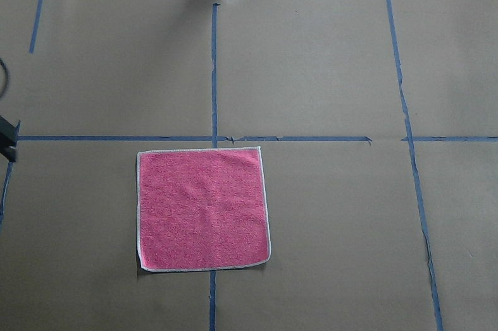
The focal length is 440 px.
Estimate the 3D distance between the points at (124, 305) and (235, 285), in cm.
19.9
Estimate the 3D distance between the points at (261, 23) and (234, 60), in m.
0.116
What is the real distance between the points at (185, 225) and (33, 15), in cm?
60.7
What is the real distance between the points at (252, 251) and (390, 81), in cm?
47.9
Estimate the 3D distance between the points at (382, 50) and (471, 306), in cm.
55.7
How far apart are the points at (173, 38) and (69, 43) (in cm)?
22.8
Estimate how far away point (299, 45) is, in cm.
97.9
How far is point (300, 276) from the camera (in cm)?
79.6
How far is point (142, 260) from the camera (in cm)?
80.2
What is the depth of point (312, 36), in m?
0.986
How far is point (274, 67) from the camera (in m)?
0.959
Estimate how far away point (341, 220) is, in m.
0.836
